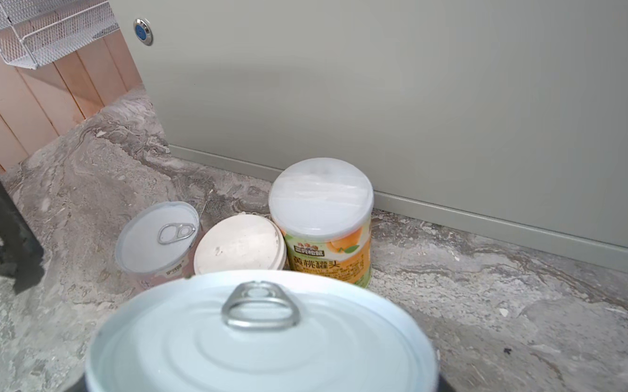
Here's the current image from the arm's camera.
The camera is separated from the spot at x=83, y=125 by 556 mm.
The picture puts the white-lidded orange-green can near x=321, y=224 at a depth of 216 mm.
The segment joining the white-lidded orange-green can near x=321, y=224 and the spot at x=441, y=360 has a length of 119 mm.
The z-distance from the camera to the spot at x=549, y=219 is 274 mm.
